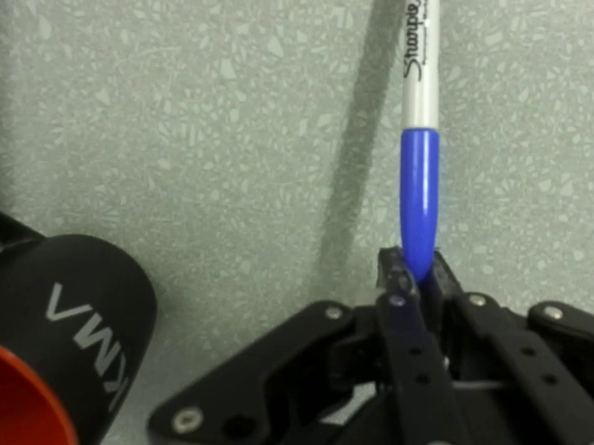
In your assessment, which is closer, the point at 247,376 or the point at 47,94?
the point at 247,376

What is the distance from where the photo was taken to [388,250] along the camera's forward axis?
0.164m

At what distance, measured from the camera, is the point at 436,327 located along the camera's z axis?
0.141 meters

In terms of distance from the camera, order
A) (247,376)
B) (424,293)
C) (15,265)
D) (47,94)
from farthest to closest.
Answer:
(47,94)
(15,265)
(424,293)
(247,376)

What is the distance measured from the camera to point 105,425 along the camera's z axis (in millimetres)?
174

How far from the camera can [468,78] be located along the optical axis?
17.6cm

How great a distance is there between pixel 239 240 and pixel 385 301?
4.15 inches

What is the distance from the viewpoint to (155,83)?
0.637 ft

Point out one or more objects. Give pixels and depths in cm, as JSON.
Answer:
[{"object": "pen", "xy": [421, 143], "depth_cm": 14.9}]

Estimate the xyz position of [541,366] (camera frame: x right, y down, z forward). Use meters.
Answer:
(0.050, 0.029, 0.089)

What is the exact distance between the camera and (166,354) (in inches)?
9.72

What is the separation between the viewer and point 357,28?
0.175 meters

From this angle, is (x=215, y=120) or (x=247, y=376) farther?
(x=215, y=120)

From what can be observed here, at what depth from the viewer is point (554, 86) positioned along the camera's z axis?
0.567 ft

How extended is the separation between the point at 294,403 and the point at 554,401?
0.180 feet

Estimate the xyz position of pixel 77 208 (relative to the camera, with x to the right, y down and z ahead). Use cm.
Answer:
(-10.3, -0.7, 22.1)

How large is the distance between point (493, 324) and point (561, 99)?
11.2cm

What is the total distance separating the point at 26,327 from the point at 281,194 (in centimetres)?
10.7
